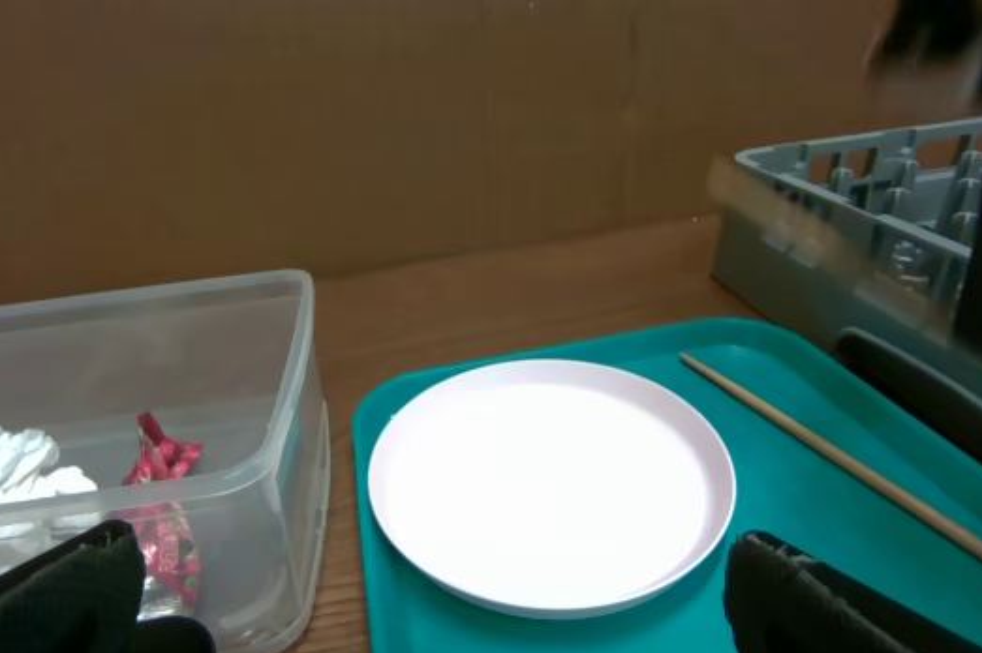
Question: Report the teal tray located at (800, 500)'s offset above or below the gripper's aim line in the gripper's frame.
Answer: down by 137 millimetres

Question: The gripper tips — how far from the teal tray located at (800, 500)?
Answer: 287 millimetres

